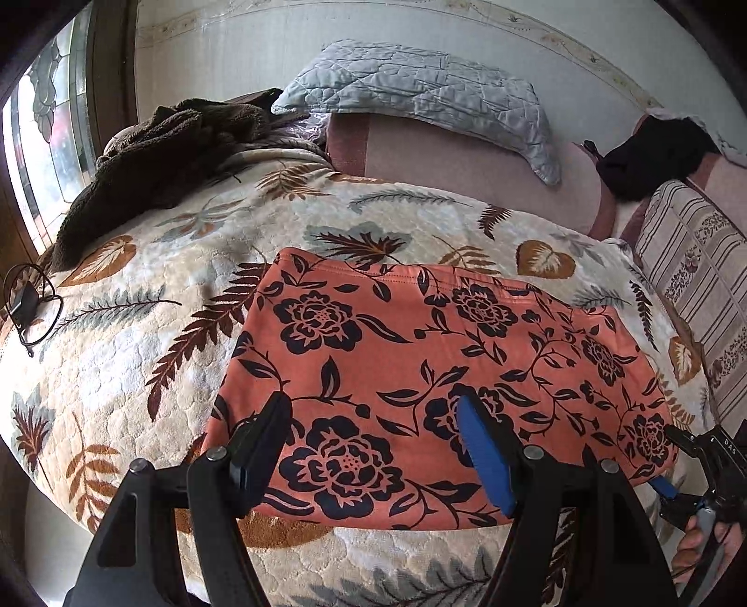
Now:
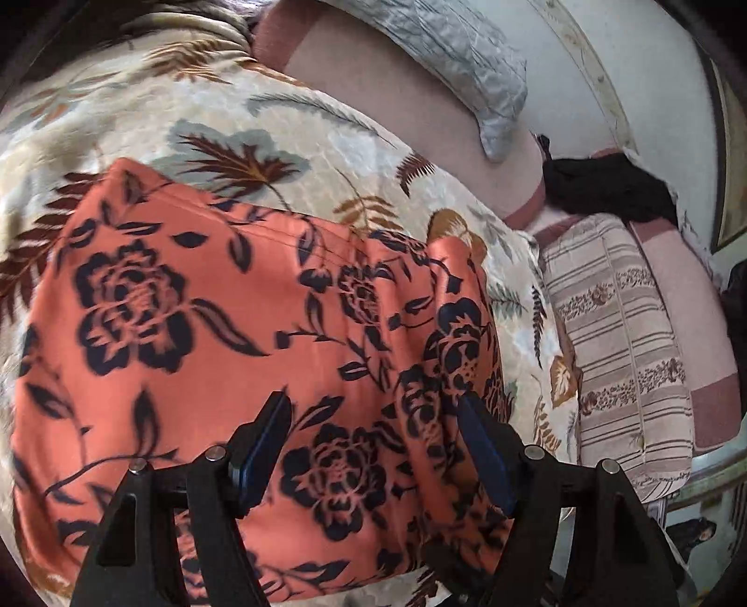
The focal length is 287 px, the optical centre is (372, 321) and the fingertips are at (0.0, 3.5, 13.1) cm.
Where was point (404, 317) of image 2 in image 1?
[506, 316]
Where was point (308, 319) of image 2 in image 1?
[435, 322]
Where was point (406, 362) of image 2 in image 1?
[515, 343]
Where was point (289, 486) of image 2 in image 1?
[431, 423]
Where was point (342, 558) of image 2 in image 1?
[474, 482]
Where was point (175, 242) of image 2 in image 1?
[338, 290]
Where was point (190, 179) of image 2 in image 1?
[333, 258]
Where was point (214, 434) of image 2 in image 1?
[377, 386]
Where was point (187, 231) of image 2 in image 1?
[345, 284]
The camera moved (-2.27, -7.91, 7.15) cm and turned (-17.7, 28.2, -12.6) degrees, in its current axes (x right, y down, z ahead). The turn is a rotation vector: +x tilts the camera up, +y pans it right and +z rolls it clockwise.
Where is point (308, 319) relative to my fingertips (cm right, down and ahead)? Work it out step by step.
In image 1: (435, 322)
Lens distortion: small
Without the rotation = (435, 322) rotated by (17.7, -28.2, 12.6) degrees = (299, 227)
Disparity in y = 227 - 319 = -92 px
Pixels from centre = 227 - 321 = -94 px
Depth = (focal length * move down - pixels from centre * move ahead) / disparity = (287 * (-7.91) - (-94) * 7.15) / (-92) = (-2270.17 - (-672.1)) / (-92) = -1598.07 / (-92) = 17.4 cm
Right of the camera = (x - centre x) * depth / focal length = (308 - 372) * 17.4 / 287 = -3.9 cm
Down from the camera = (y - centre y) * depth / focal length = (319 - 321) * 17.4 / 287 = -0.1 cm
Offset = (right, down, depth) - fingertips = (-3.9, -0.1, 17.4) - (0.0, 3.5, 13.1) = (-3.9, -3.6, 4.3) cm
Between the fingers? no
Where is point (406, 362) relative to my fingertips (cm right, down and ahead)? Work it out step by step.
In image 1: (515, 343)
Lens distortion: small
Without the rotation = (515, 343) rotated by (17.7, -28.2, 12.6) degrees = (366, 268)
Disparity in y = 268 - 362 = -94 px
Pixels from centre = 268 - 321 = -53 px
Depth = (focal length * move down - pixels from centre * move ahead) / disparity = (287 * (-7.91) - (-53) * 7.15) / (-94) = (-2270.17 - (-378.95)) / (-94) = -1891.22 / (-94) = 20.1 cm
Right of the camera = (x - centre x) * depth / focal length = (406 - 372) * 20.1 / 287 = 2.4 cm
Down from the camera = (y - centre y) * depth / focal length = (362 - 321) * 20.1 / 287 = 2.9 cm
Offset = (right, down, depth) - fingertips = (2.4, 2.9, 20.1) - (0.0, 3.5, 13.1) = (2.4, -0.6, 7.0) cm
Between the fingers? no
